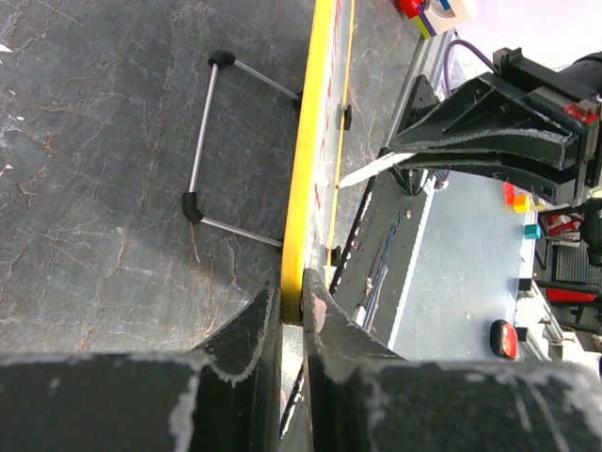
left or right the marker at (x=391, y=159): right
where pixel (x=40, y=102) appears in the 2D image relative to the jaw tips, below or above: above
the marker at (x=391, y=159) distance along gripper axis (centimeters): 15.8
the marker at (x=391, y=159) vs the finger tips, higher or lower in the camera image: higher
